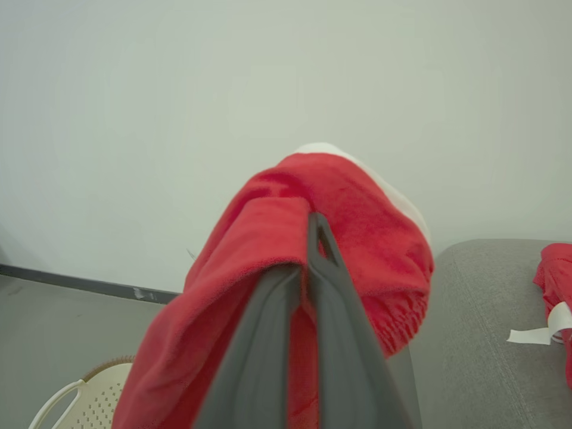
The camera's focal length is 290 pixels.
Q1. What's the distance from my viewpoint to the spot at (150, 230)? Give it in centimetres. Format: JSON
A1. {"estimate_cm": 71.7}

Q2. What's the distance from my viewpoint to the spot at (485, 198)? Give it in centimetres. Format: JSON
A2. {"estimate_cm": 50.3}

Q3. What's the distance from my viewpoint to the spot at (460, 371)? Give it in centimetres. Format: JSON
A3. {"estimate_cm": 33.5}

Q4. What's the distance from my viewpoint to the spot at (113, 184)? Give it in centimetres. Format: JSON
A4. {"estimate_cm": 67.4}

Q5. What's the distance from my viewpoint to the spot at (50, 159)? Give it in centimetres. Format: JSON
A5. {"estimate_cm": 68.2}

Q6. What's the distance from my viewpoint to the spot at (40, 126)? Give it in centimetres. Format: JSON
A6. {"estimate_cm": 64.3}

